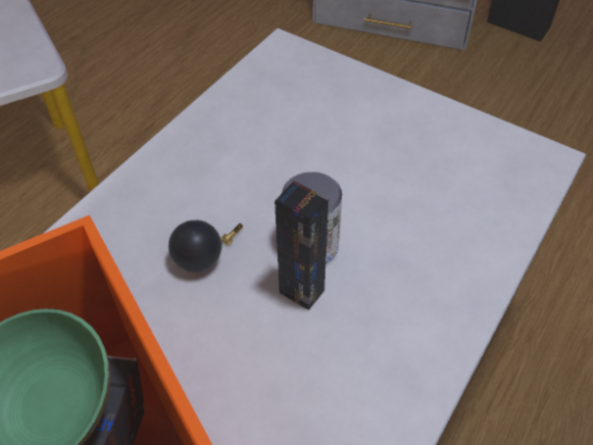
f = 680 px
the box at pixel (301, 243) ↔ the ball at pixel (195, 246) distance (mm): 156
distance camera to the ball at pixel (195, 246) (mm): 834
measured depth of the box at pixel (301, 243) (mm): 745
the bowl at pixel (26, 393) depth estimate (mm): 642
